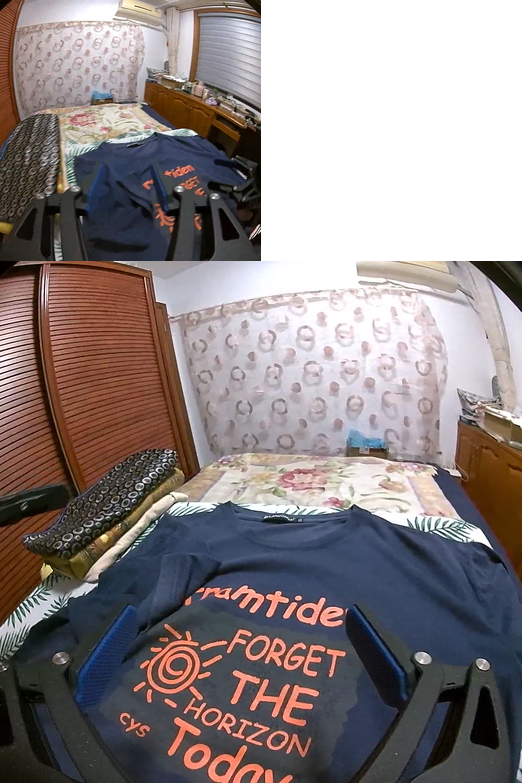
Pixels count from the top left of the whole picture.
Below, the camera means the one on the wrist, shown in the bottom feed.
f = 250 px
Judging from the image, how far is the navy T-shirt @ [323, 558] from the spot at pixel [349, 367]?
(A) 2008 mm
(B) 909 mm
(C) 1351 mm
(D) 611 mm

A

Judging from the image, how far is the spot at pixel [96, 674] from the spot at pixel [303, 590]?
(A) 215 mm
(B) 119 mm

A

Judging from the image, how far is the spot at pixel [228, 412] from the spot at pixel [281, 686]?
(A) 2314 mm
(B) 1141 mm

A

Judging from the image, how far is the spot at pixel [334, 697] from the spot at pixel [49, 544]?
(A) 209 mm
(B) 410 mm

B

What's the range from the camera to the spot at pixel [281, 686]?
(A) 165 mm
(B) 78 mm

A

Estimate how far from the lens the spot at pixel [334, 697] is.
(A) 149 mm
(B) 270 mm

A

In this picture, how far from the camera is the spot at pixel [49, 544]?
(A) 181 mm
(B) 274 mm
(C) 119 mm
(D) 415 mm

B

